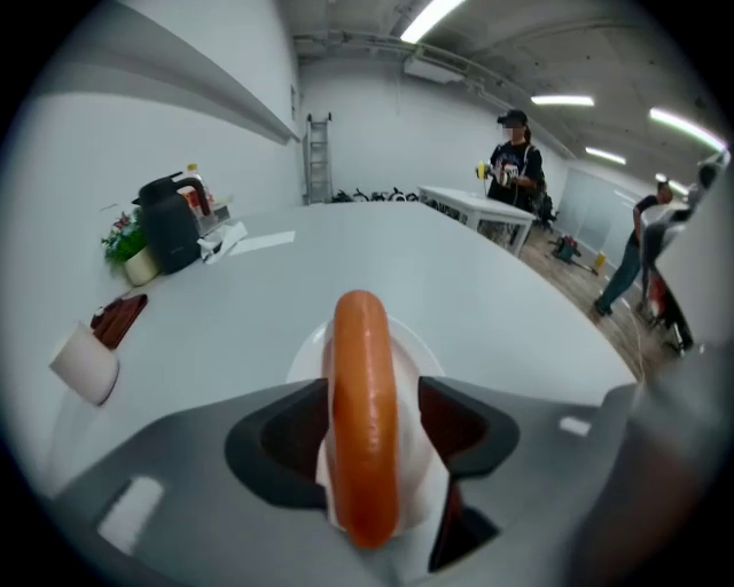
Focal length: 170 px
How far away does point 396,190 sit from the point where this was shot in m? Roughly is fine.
I'd say 2.74 metres.
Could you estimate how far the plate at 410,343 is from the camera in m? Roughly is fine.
I'd say 0.15 metres.
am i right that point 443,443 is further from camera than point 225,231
no
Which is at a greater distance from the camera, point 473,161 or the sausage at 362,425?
It would be point 473,161.
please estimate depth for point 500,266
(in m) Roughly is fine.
Its depth is about 0.29 metres.
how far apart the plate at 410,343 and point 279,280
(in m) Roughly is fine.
About 0.21 metres.
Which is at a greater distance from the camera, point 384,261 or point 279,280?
Probably point 384,261.
